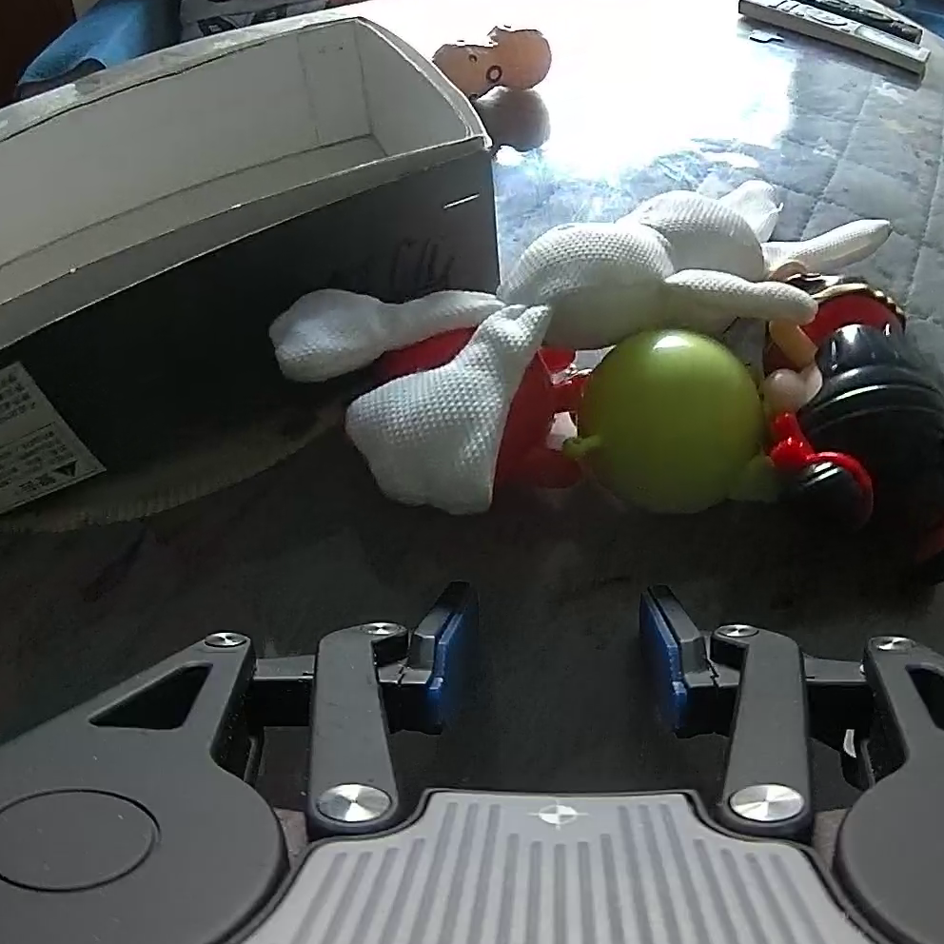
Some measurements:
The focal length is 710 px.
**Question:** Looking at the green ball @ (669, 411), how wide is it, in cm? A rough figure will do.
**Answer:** About 5 cm.

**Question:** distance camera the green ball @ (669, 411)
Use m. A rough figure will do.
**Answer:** About 0.17 m.

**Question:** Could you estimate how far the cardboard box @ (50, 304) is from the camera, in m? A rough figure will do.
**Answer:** About 0.15 m.

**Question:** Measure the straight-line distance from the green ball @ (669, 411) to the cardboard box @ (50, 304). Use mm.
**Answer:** About 164 mm.

